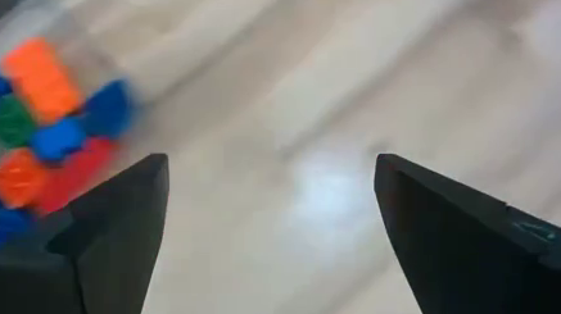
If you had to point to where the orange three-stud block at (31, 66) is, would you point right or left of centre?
left
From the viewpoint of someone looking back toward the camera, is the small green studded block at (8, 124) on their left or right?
right
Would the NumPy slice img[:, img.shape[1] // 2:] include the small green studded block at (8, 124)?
no
